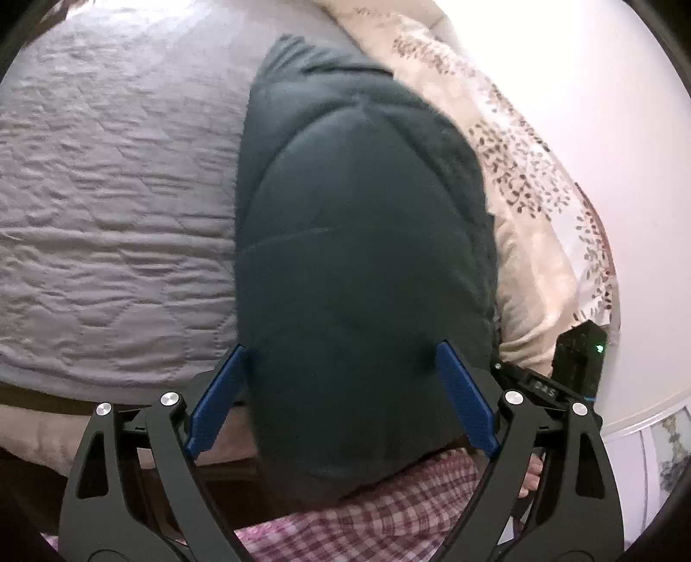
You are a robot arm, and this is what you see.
Which is farther away in this picture, the spot at pixel (497, 394) or the spot at pixel (539, 138)?

the spot at pixel (539, 138)

Which is farther away in this picture, the spot at pixel (311, 327) or the spot at pixel (475, 106)?

the spot at pixel (475, 106)

Find the distance between the spot at pixel (129, 218) and the camera.

117 mm

How far off is the spot at pixel (344, 421) from whoever took this picture?

104 mm

Where along the depth axis is the spot at pixel (430, 360), counting from the camera?

120 mm

how far away is the spot at pixel (539, 138) from the spot at pixel (475, 106)

325 mm

What's the spatial distance between the spot at pixel (497, 394) and the spot at pixel (129, 218)?

201 mm

